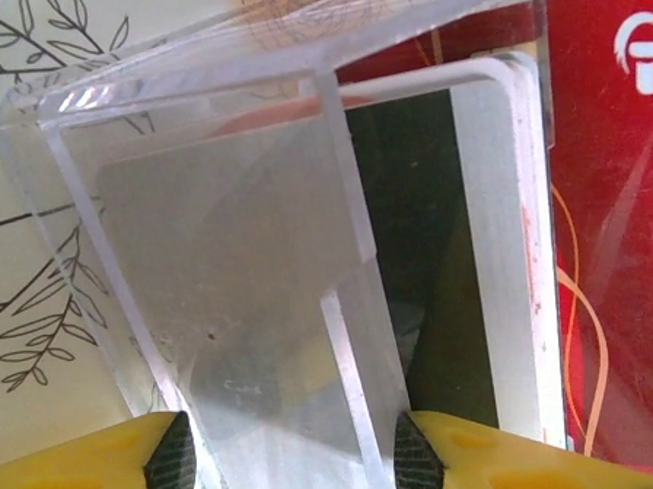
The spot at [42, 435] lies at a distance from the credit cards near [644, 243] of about 9.8 centimetres.
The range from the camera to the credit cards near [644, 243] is 9.1 centimetres.
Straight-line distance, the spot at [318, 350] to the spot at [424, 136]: 3.3 centimetres.
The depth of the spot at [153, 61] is 8.3 centimetres.
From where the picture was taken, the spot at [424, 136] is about 7.0 centimetres away.
